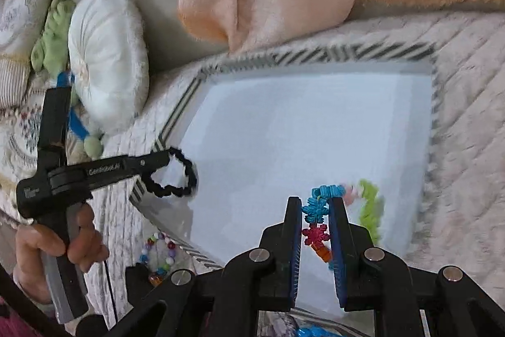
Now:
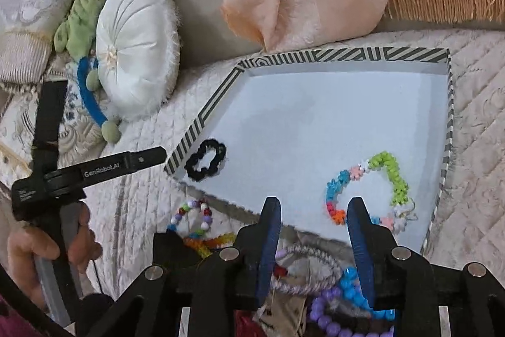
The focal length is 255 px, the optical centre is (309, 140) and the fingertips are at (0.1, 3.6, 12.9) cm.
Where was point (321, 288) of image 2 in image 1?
out of view
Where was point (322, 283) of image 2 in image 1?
out of view
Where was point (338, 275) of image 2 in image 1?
[291, 334]
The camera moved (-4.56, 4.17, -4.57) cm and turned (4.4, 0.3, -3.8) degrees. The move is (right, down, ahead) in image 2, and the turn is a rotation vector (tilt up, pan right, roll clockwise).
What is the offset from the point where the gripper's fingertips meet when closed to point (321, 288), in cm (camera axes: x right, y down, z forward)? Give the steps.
Same point in image 1: out of view, so can't triangulate
Depth by eye ≈ 16.6 cm
Right of the camera ≈ 0.9 cm
Down from the camera ≈ 10.9 cm
From the fingertips = (right, down, depth) − fingertips = (0.9, 10.9, 16.6) − (0.1, 3.6, 12.9) = (0.8, 7.3, 3.7) cm
Would the fingertips close on that exact spot? no
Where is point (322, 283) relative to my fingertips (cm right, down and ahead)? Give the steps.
Same point in image 1: out of view, so can't triangulate
Depth by eye ≈ 17.0 cm
Right of the camera ≈ 1.0 cm
Down from the camera ≈ 10.7 cm
From the fingertips = (right, down, depth) − fingertips = (1.0, 10.7, 17.0) − (0.1, 3.6, 12.9) = (0.9, 7.1, 4.1) cm
Would the fingertips close on that exact spot? no
